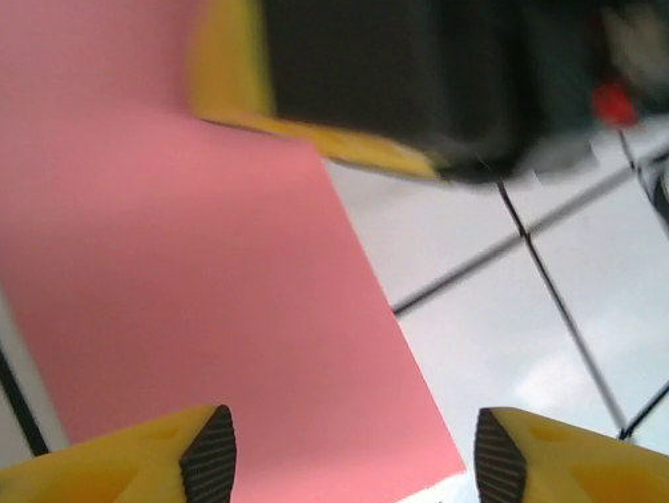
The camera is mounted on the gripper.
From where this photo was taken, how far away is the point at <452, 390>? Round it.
It's roughly 20cm from the lens.
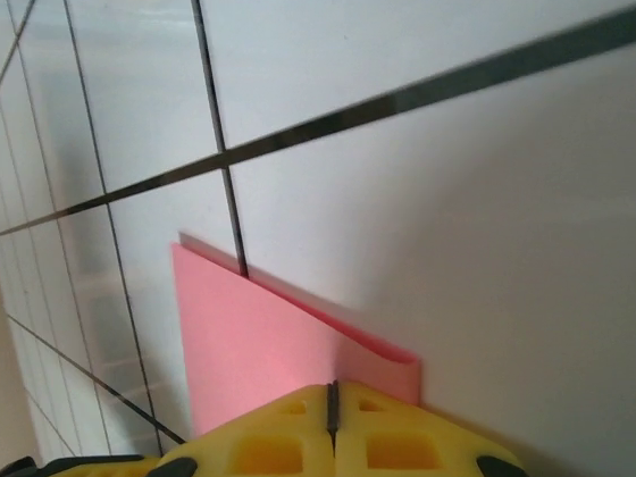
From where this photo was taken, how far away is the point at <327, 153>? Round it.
It's roughly 9cm from the lens.
